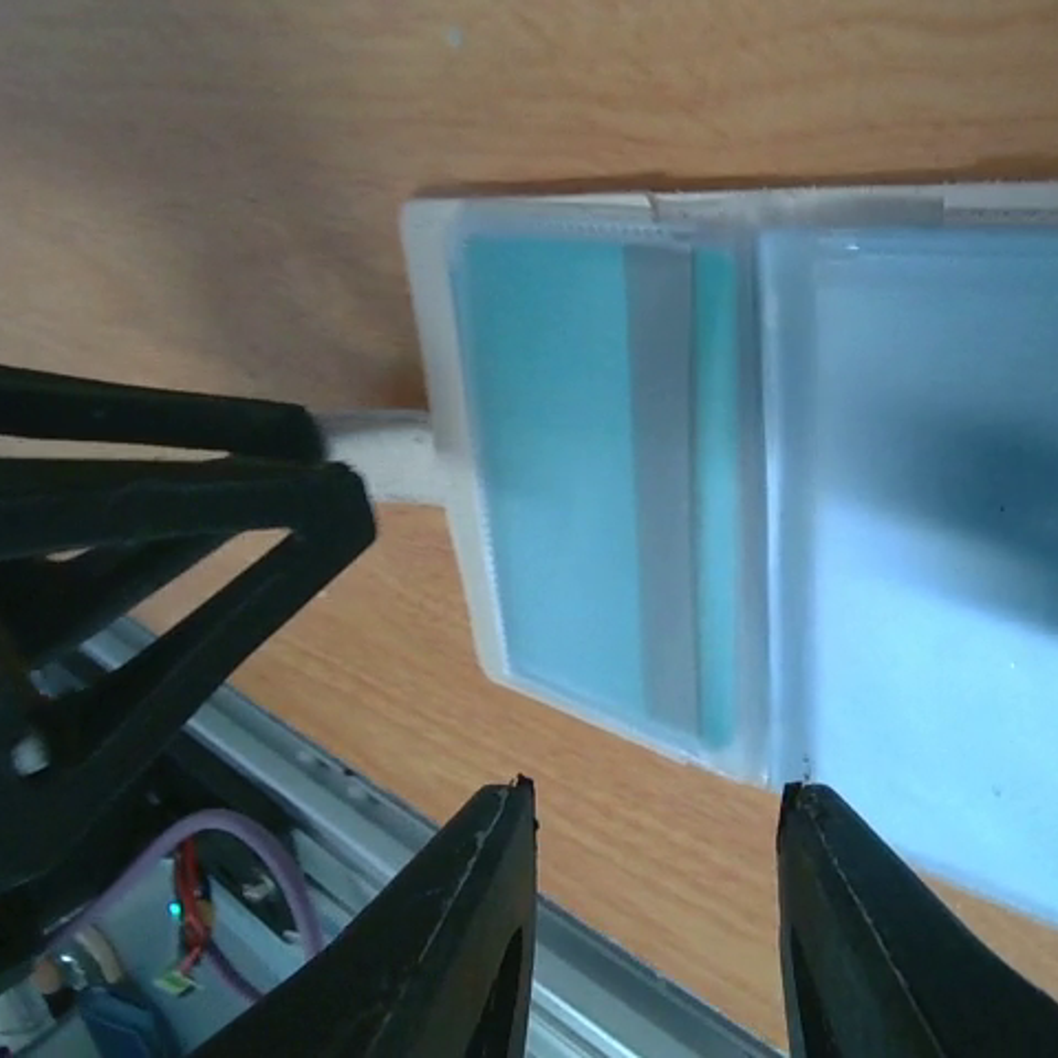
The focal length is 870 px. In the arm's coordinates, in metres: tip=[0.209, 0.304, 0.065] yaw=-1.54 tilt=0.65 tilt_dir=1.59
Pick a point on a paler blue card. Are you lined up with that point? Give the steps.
Paler blue card: at (1032, 574)
Spot straight below the gripper: (848, 641)
Offset right in the image ≈ 0.023 m
Offset up in the image ≈ 0.019 m
Image right, in the arm's axes = (cos(yaw), sin(yaw)) = (cos(-1.54), sin(-1.54)) = (0.031, -1.000)
Image up, in the arm's axes = (-sin(yaw), cos(yaw)) = (1.000, 0.031)
Move = offset right * image right + offset up * image up = 0.023 * (0.031, -1.000) + 0.019 * (1.000, 0.031) = (0.020, -0.022) m
Target = tip + move = (0.209, 0.304) + (0.020, -0.022) = (0.229, 0.282) m
Length of the move = sqrt(0.020^2 + (-0.022)^2) = 0.030 m
Lined up (within 0.02 m)? 0.030 >= 0.02, so no
